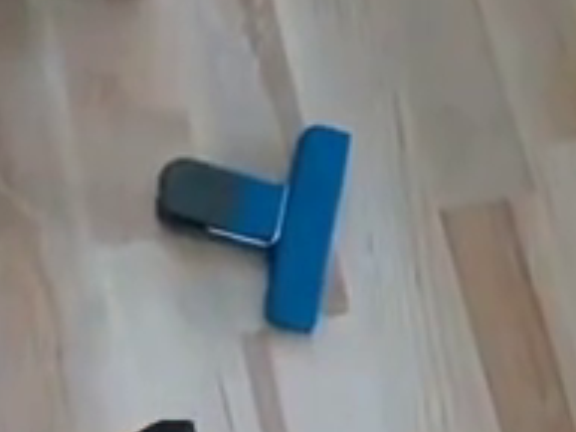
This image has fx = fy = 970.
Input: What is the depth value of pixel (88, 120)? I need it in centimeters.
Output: 38.1 cm
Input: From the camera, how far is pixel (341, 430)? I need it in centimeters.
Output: 34.6 cm
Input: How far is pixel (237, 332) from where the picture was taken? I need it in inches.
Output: 14.0 in
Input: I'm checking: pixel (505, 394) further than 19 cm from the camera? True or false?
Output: true
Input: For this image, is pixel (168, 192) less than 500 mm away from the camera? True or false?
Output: true
